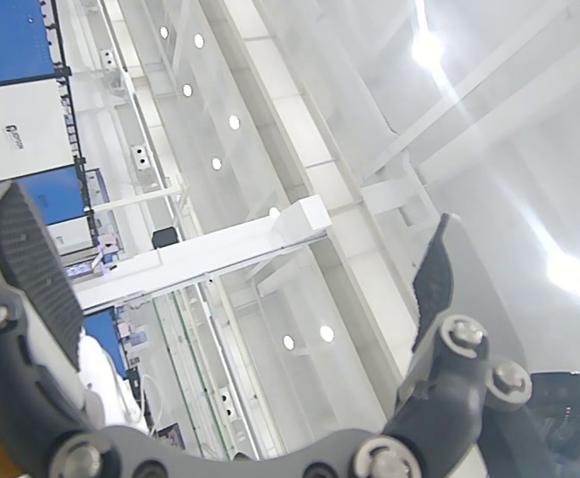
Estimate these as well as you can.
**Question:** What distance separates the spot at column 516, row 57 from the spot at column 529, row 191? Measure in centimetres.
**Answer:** Best guess: 123.6 centimetres.

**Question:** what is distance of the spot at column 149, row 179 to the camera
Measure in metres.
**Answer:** Looks like 6.719 metres.

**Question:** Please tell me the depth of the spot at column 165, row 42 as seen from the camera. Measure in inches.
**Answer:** I'd estimate 284.4 inches.

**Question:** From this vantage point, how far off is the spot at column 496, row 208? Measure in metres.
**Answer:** Around 4.340 metres.

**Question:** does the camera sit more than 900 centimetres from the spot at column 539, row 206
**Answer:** No.

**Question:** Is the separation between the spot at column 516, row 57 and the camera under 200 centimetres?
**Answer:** No.

